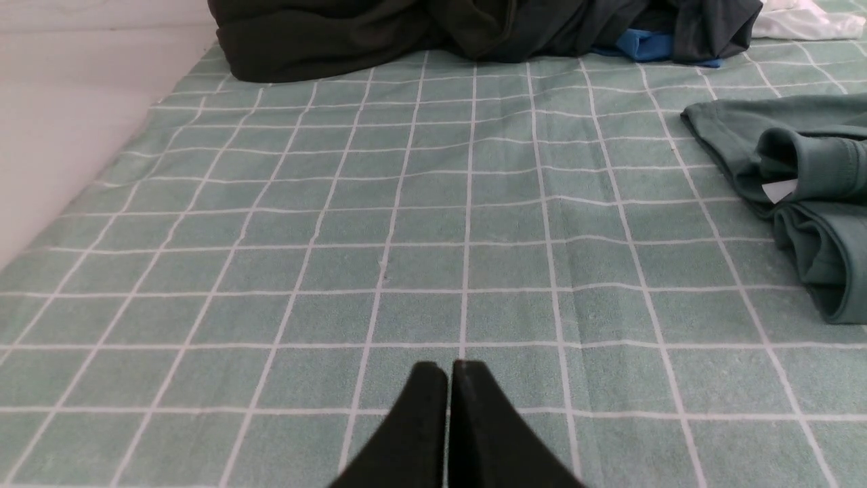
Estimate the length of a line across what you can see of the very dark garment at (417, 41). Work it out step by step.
Physical size ~ 47.4 cm
Edge pixels: (219, 41), (750, 41)
Size in pixels = 750 - 219 = 531 px
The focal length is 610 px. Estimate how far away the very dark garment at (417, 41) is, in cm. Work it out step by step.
Depth = focal length * physical size / size in pixels = 610 * 47.4 / 531 = 54.5 cm
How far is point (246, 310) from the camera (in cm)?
33.3
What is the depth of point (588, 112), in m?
0.470
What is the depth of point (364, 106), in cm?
51.6
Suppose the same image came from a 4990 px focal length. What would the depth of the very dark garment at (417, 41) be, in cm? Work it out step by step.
Depth = focal length * physical size / size in pixels = 4990 * 47.4 / 531 = 445.4 cm
